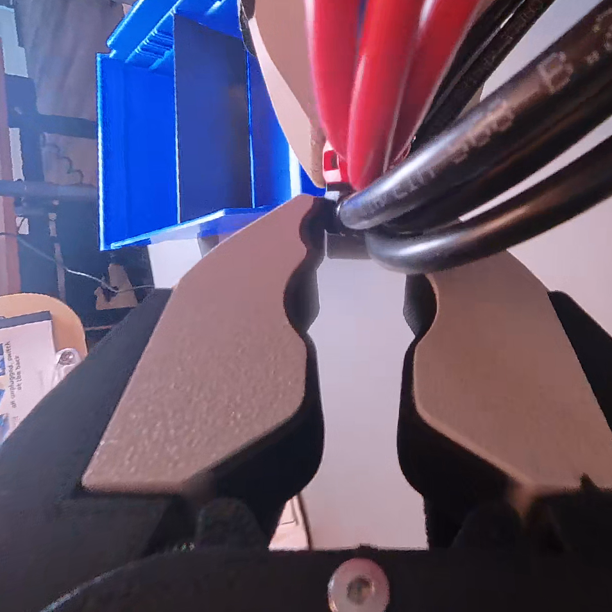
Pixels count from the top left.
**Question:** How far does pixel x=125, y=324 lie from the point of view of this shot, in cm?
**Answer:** 9.2cm

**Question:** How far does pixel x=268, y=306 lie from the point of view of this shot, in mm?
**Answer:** 93mm

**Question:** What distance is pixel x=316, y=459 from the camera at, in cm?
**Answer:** 8.1cm

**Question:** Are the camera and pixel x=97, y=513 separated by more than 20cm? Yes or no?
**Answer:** No

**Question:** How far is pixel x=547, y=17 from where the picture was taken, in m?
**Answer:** 0.244m

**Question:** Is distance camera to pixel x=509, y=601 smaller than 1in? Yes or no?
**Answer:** No

